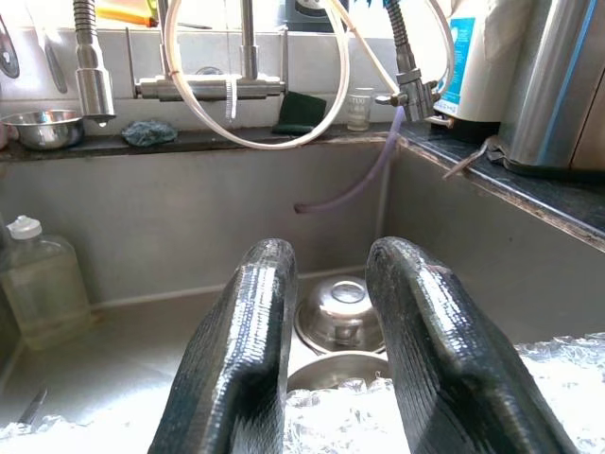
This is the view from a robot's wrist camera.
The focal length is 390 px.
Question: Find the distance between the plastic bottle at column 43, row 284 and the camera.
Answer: 437 mm

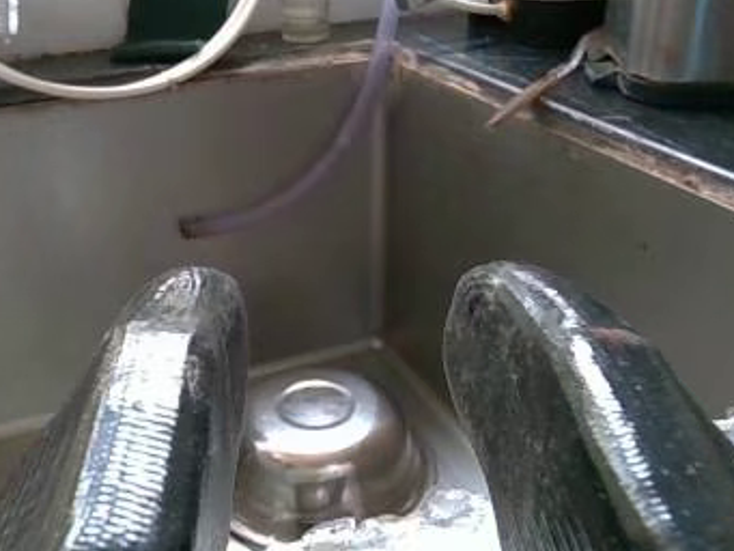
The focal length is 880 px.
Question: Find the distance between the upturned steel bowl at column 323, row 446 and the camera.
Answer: 499 mm

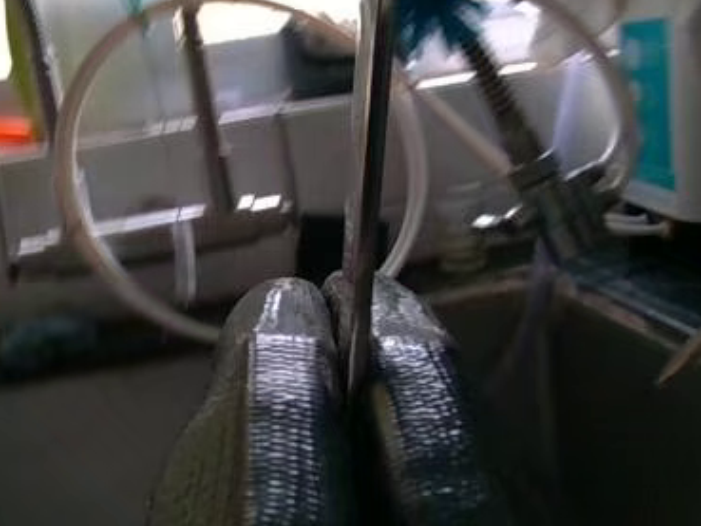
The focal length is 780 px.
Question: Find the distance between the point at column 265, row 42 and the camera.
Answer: 538 mm

